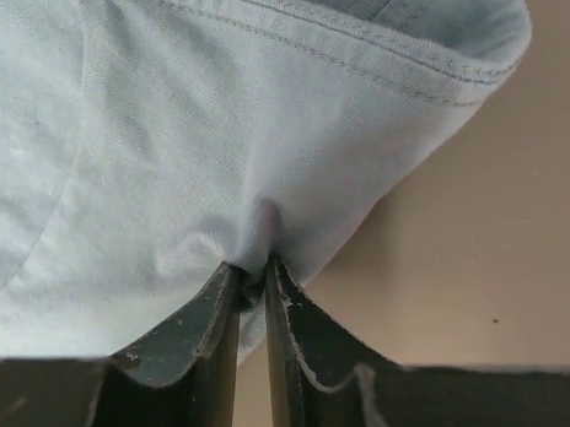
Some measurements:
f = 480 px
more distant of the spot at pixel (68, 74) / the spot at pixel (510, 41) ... The spot at pixel (68, 74).
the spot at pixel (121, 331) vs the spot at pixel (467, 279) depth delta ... 3 centimetres.
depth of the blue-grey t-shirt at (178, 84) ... 13 centimetres.
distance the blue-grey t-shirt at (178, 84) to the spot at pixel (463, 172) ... 8 centimetres.
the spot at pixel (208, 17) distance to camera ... 12 centimetres.
